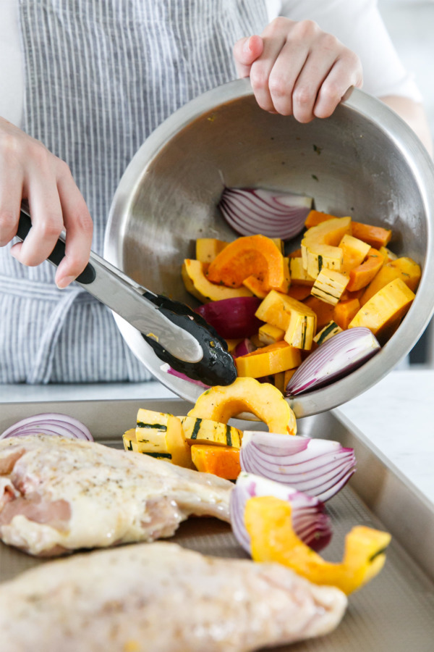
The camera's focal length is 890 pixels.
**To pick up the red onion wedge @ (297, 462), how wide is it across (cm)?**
3.7cm

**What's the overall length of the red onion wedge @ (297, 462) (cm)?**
8.1cm

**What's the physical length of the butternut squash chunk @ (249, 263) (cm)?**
6.7cm

